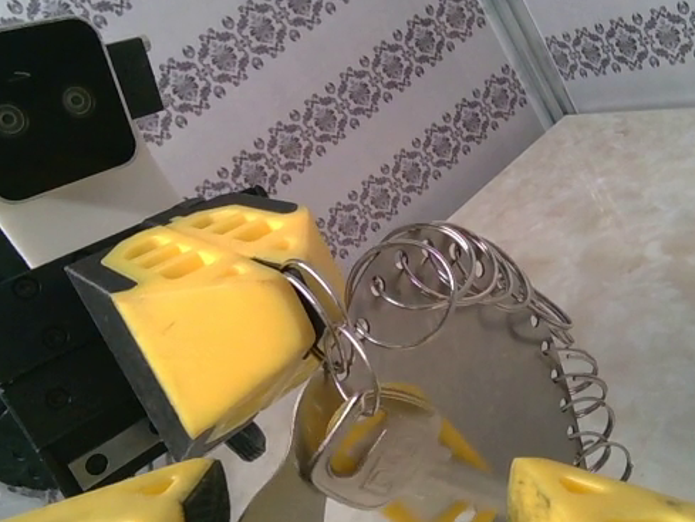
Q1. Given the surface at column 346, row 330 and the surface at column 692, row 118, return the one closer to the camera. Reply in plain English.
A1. It's the surface at column 346, row 330.

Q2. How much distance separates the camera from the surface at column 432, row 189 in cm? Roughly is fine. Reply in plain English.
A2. 82 cm.

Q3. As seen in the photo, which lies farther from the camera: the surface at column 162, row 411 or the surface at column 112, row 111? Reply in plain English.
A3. It would be the surface at column 112, row 111.

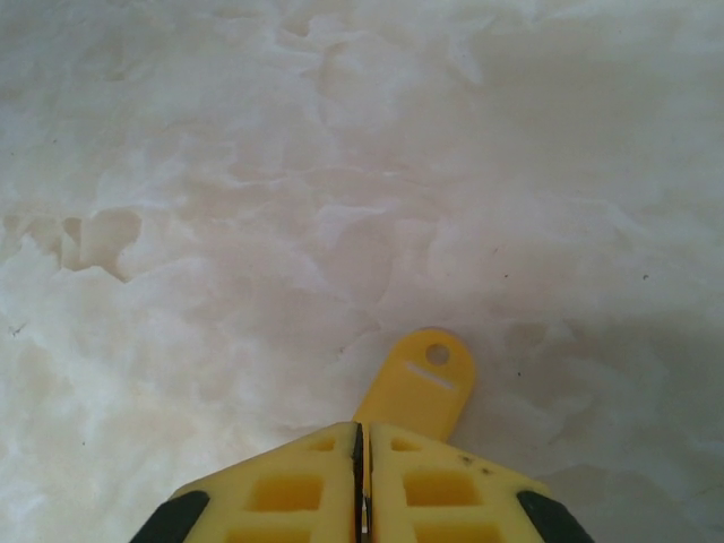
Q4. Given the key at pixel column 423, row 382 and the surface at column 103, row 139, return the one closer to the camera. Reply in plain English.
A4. It's the key at pixel column 423, row 382.

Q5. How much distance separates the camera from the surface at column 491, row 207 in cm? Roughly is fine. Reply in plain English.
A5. 12 cm.

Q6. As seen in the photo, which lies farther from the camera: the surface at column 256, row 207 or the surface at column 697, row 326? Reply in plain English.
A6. It would be the surface at column 256, row 207.

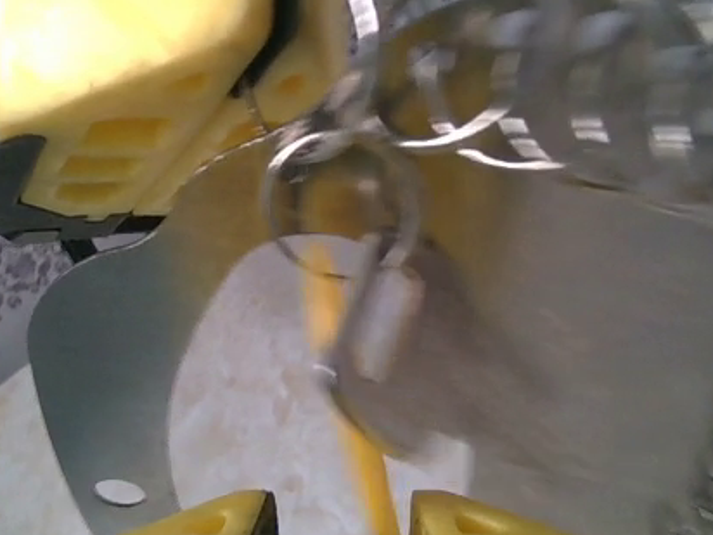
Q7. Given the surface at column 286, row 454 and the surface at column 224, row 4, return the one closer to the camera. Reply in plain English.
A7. It's the surface at column 224, row 4.

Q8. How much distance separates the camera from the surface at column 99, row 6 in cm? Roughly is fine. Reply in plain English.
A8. 7 cm.

